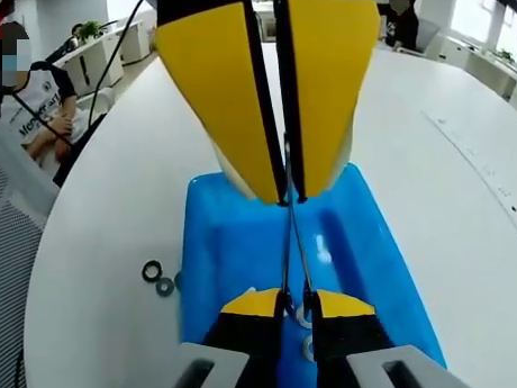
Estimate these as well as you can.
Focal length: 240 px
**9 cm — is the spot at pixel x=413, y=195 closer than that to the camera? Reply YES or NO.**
NO

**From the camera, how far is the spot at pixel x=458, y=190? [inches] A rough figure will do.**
8 in

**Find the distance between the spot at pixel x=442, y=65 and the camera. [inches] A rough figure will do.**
23 in

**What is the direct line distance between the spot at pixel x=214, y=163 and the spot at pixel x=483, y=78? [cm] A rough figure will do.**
315 cm

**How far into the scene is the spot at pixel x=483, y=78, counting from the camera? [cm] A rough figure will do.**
154 cm

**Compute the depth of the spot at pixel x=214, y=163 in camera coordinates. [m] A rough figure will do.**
0.25 m

